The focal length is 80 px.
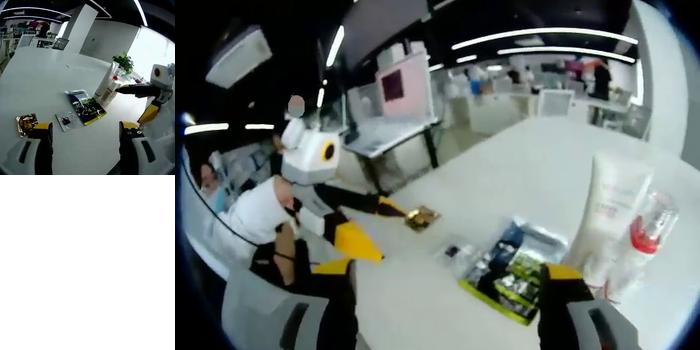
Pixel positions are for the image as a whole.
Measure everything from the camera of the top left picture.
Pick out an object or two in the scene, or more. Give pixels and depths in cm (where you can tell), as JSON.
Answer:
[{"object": "small green plant", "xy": [124, 62], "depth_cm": 100.3}, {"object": "white worktop", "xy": [41, 73], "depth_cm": 34.6}, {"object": "brown-gold sachet", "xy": [26, 124], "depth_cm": 13.5}, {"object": "small clear packet", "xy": [67, 121]}]

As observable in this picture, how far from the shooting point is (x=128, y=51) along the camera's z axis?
2.189 metres

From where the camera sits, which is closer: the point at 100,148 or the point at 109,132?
the point at 100,148

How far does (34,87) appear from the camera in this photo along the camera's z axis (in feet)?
0.825

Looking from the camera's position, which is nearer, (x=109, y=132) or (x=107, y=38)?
(x=109, y=132)

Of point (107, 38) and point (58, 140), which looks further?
point (107, 38)

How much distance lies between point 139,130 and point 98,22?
167.46 inches

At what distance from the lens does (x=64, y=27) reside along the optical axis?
4209 mm

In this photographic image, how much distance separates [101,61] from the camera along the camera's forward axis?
137.1 cm

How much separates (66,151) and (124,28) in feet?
11.365

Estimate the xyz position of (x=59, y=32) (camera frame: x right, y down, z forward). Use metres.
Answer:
(-2.037, -4.115, 4.371)

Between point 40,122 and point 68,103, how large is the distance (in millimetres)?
125

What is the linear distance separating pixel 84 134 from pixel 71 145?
0.053 metres

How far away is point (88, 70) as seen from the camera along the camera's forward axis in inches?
25.15

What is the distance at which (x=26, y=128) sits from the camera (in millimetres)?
126

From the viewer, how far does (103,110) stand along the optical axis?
0.302 meters

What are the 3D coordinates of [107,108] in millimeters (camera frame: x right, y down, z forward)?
(90, 93, 332)

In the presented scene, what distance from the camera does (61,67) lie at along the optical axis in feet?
1.612
